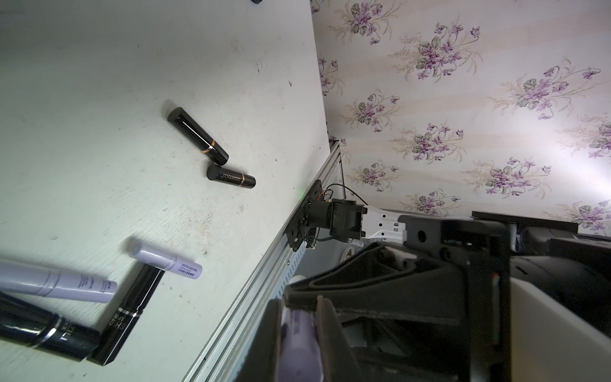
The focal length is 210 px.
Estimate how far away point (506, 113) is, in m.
0.553
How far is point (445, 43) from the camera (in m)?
0.528
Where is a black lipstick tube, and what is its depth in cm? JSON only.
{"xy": [117, 330], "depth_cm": 18.6}
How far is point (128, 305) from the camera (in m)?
0.195
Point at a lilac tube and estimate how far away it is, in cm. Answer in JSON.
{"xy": [90, 291], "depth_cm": 16.9}
